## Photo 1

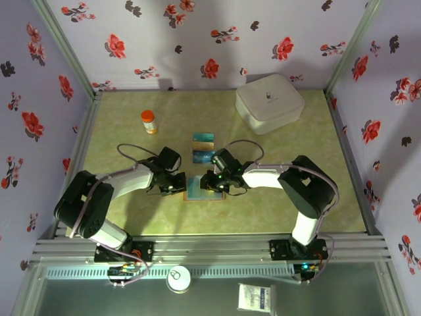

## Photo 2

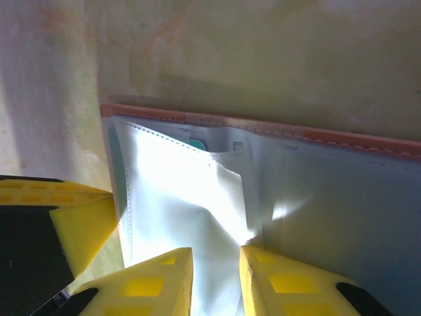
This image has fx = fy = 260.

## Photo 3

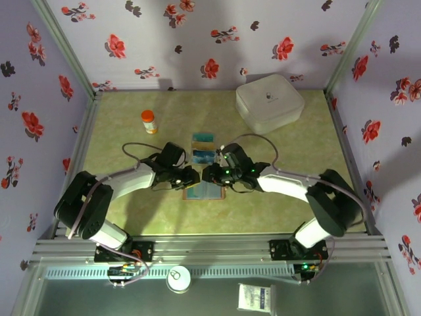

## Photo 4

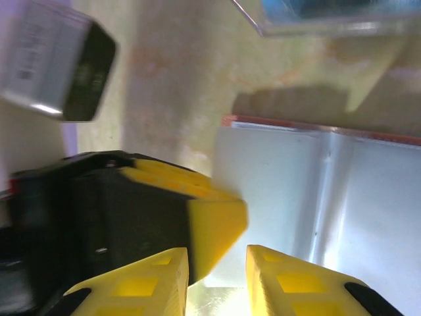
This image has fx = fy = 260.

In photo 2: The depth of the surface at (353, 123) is 6.3 centimeters.
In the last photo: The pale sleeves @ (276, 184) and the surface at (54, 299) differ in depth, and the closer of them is the surface at (54, 299).
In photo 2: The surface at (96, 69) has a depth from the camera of 13.2 centimeters.
